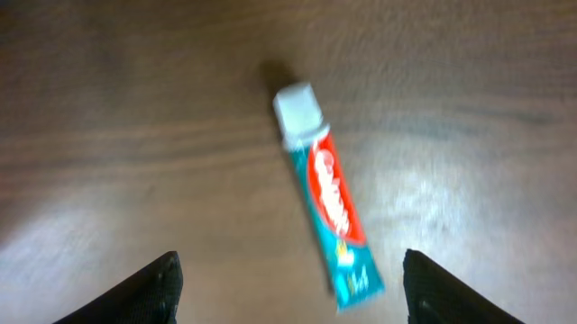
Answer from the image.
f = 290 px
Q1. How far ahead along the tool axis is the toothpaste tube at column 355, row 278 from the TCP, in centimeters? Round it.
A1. 6 centimeters

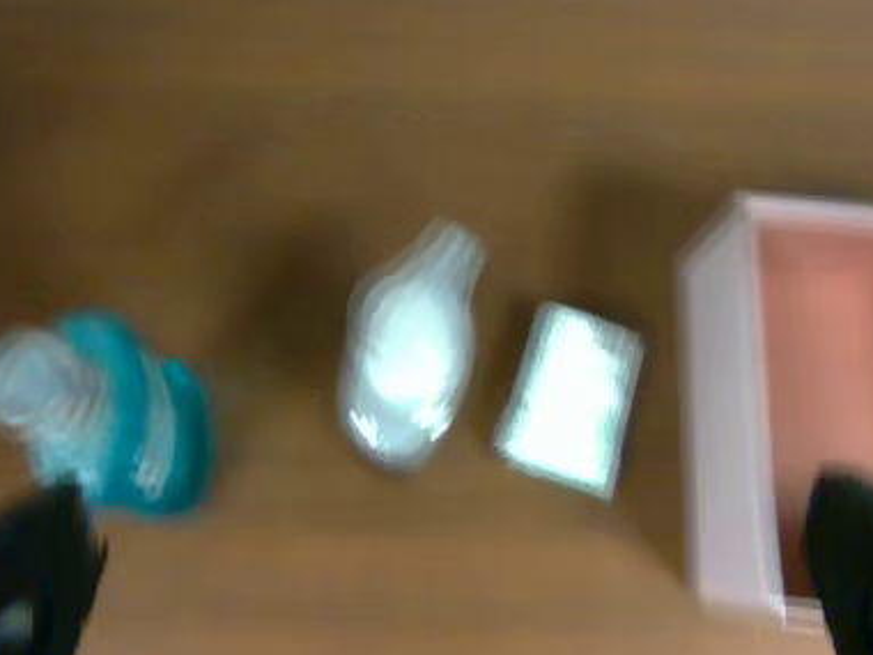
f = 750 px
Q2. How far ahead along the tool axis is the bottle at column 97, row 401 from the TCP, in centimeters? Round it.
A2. 16 centimeters

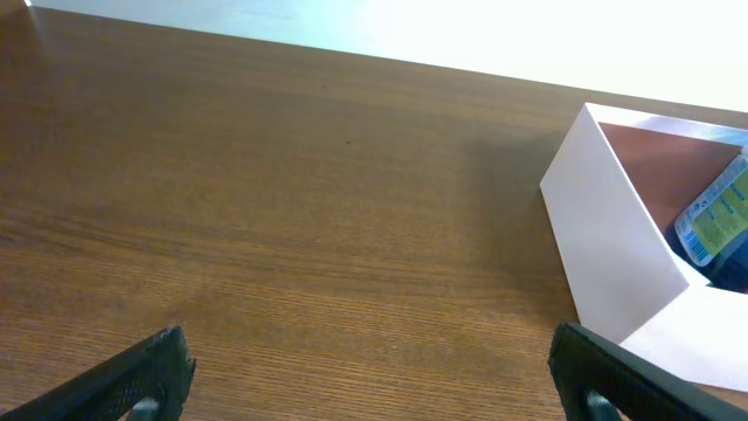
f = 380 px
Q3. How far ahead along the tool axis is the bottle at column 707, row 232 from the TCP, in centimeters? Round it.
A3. 19 centimeters

